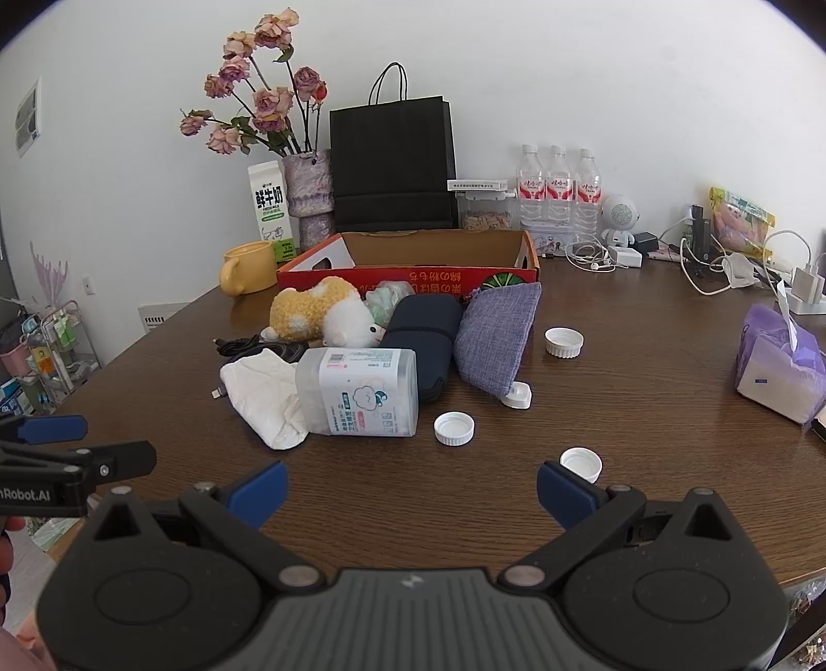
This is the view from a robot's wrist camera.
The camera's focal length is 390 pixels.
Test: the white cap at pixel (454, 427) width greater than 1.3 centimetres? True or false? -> True
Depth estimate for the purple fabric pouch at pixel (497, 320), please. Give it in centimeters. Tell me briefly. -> 32.7 centimetres from the camera.
